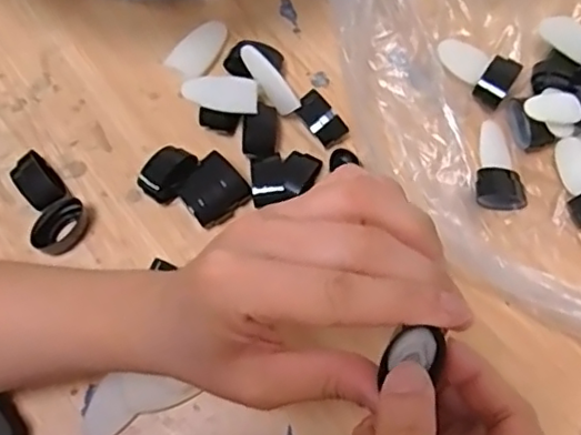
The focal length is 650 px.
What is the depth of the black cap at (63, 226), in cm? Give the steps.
Edge pixels: (82, 202), (38, 250)
True size ≈ 3.6 cm
Size in the image = √((82 - 38)² + (250 - 202)²) = 65 px
Distance = focal length · true size / size in the image = 650 · 3.6 / 65 = 36.0 cm
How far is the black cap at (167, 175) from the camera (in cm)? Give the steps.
Edge pixels: (181, 148), (150, 197)
True size ≈ 3.4 cm
Size in the image = √((181 - 150)² + (197 - 148)²) = 58 px
Distance = focal length · true size / size in the image = 650 · 3.4 / 58 = 38.1 cm
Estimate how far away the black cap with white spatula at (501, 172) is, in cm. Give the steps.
Edge pixels: (493, 120), (493, 210)
True size ≈ 5.2 cm
Size in the image = 210 - 120 = 90 px
Distance = focal length · true size / size in the image = 650 · 5.2 / 90 = 37.6 cm
